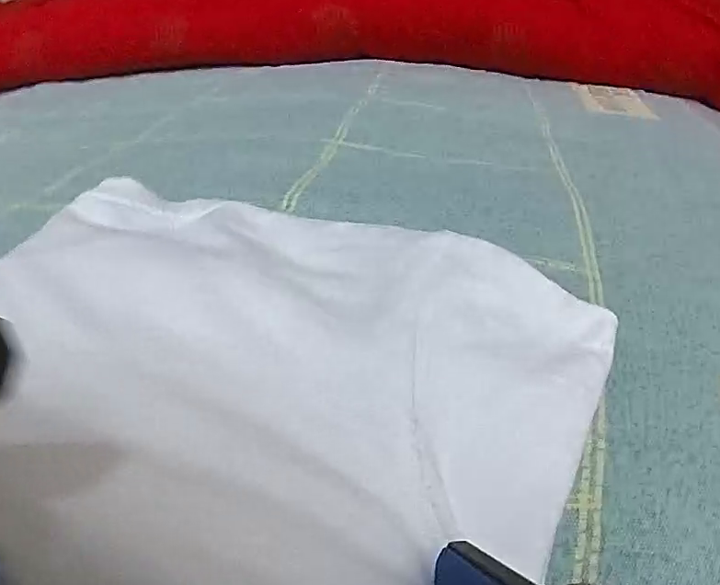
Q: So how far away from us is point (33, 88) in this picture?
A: ~73.8 centimeters.
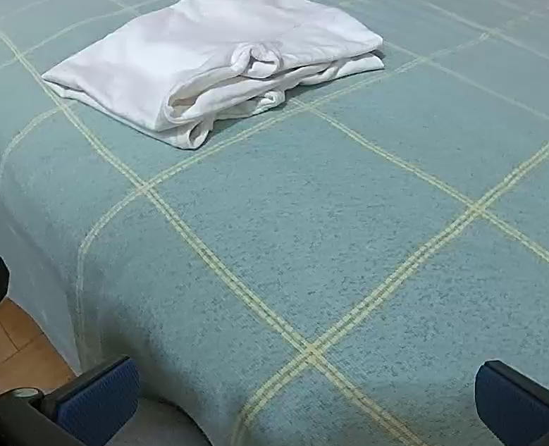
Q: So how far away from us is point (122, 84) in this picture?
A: ~33.0 centimeters.
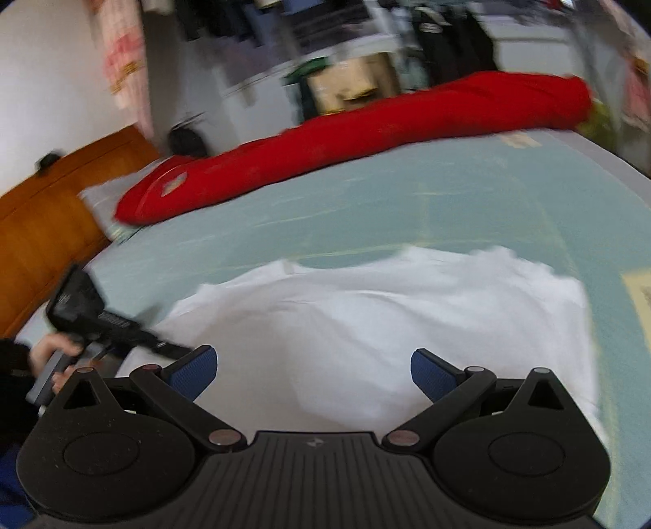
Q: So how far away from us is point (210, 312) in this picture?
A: ~31.1 centimeters.
